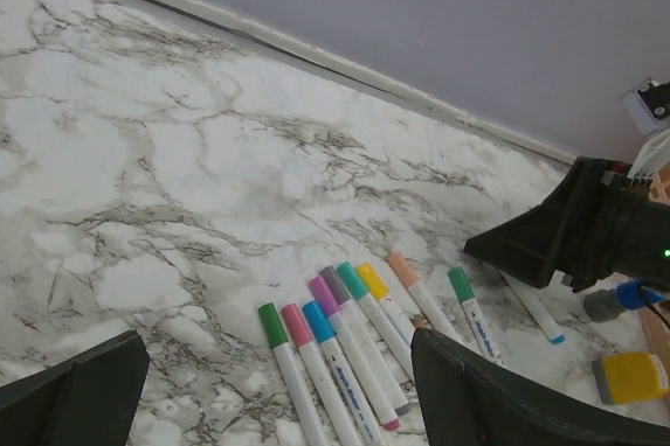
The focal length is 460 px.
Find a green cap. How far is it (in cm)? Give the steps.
Pixel: (268, 312)
Edges: (266, 305), (279, 344)
Size in pixels = √((279 − 266)² + (344 − 305)²) = 41 px
Physical size ≈ 2.8 cm
Depth = focal length × physical size ÷ size in pixels = 460 × 2.8 ÷ 41 = 31.4 cm
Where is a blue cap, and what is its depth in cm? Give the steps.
Pixel: (323, 332)
Edges: (308, 302), (327, 340)
Size in pixels = √((327 − 308)² + (340 − 302)²) = 42 px
Physical size ≈ 3.0 cm
Depth = focal length × physical size ÷ size in pixels = 460 × 3.0 ÷ 42 = 32.9 cm
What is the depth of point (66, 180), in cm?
30.5
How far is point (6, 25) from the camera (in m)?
0.332
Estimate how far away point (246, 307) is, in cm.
32.1
